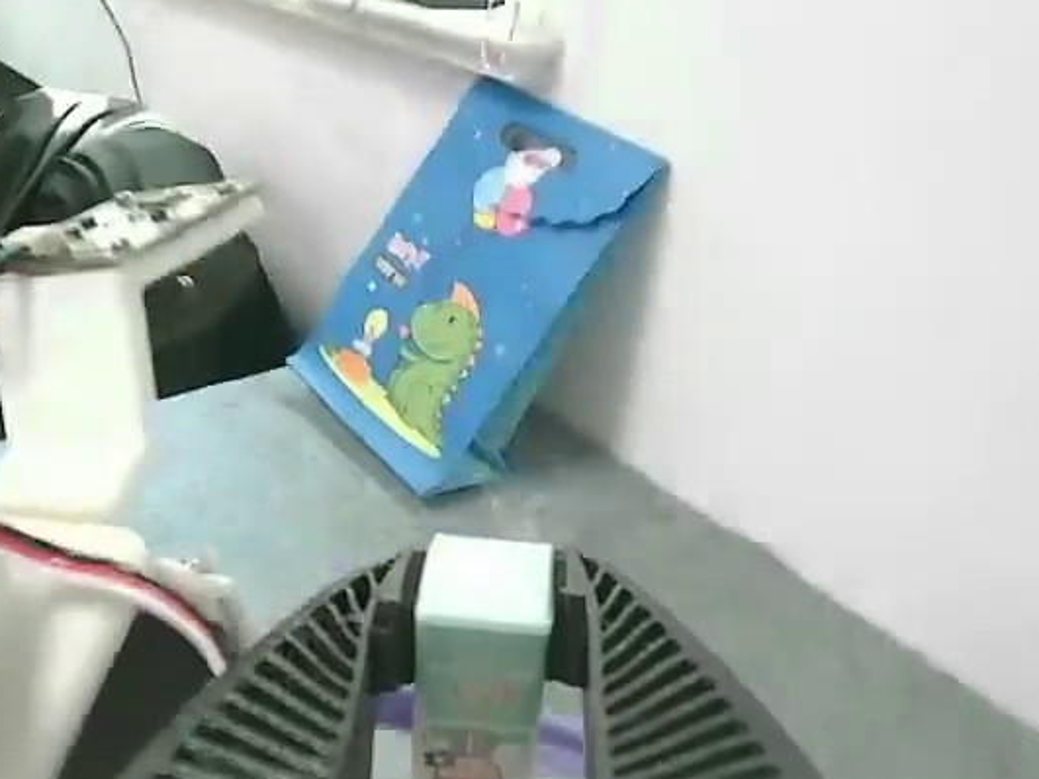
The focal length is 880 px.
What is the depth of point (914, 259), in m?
0.464
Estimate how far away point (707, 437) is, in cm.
58.9
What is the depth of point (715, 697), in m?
0.092
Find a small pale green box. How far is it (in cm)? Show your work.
Pixel: (484, 646)
Edge pixels: (414, 701), (541, 707)
Apparent span = √((541 − 414)² + (707 − 701)²) = 127 px
Actual span ≈ 1.8 cm
Distance from the camera = focal length × actual span ÷ apparent span = 880 × 1.8 ÷ 127 = 12.5 cm
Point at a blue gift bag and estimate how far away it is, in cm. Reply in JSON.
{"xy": [472, 292], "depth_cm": 61.1}
